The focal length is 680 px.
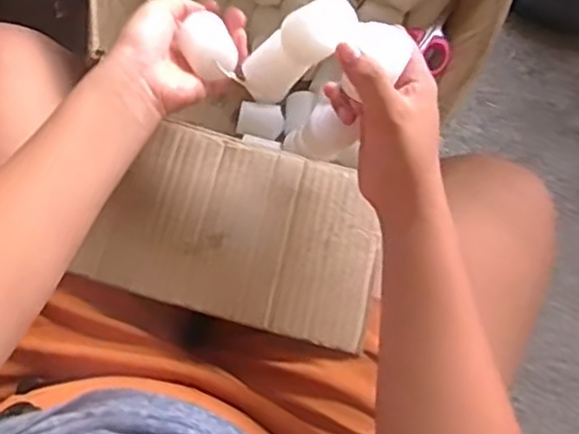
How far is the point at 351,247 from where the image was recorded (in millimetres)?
546

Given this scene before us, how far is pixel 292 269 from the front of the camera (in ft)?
1.759

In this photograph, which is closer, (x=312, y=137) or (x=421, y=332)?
(x=421, y=332)

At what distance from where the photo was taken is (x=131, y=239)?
0.522 m

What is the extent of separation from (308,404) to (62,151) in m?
0.254

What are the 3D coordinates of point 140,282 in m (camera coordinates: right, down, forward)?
(-0.113, 0.048, 0.511)

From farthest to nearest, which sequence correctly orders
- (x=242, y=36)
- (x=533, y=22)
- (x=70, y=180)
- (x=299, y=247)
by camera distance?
(x=533, y=22) > (x=299, y=247) > (x=242, y=36) > (x=70, y=180)

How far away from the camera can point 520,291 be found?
22.38 inches

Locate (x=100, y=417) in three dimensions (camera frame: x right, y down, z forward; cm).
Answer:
(-11.6, 12.1, 42.1)

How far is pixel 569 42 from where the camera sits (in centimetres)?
121.3

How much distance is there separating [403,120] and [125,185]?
23.1 cm

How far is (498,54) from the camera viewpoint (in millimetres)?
1231

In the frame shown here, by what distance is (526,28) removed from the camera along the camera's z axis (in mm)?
1252

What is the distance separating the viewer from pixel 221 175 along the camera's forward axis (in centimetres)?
55.1

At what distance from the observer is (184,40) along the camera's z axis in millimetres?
484

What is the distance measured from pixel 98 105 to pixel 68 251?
0.311 feet

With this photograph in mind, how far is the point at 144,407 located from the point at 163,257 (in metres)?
0.124

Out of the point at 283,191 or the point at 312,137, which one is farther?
the point at 283,191

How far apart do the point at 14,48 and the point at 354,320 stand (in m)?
0.355

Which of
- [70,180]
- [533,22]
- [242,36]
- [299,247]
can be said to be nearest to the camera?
[70,180]

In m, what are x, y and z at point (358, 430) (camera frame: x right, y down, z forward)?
(0.046, 0.145, 0.501)

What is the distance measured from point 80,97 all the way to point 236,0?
359mm

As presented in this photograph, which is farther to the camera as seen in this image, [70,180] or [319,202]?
[319,202]
